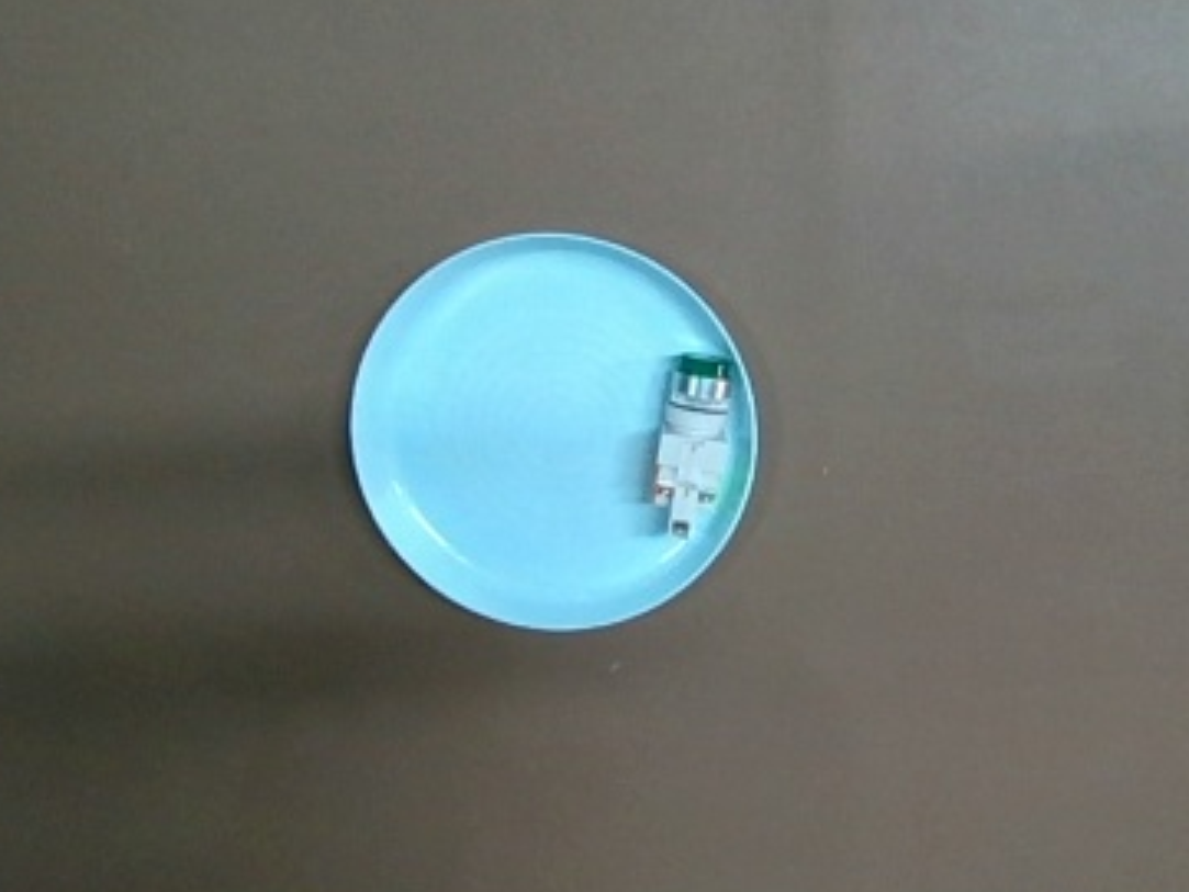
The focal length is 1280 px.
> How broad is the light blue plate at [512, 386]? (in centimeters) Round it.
I'd put it at 19 centimeters.
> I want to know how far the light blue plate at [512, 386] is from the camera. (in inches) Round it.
Depth: 23 inches.
